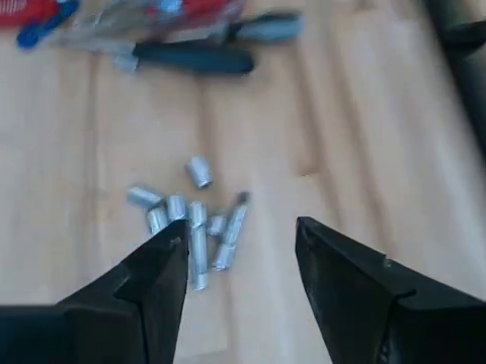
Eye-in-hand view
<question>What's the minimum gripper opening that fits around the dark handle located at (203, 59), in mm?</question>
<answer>26mm</answer>
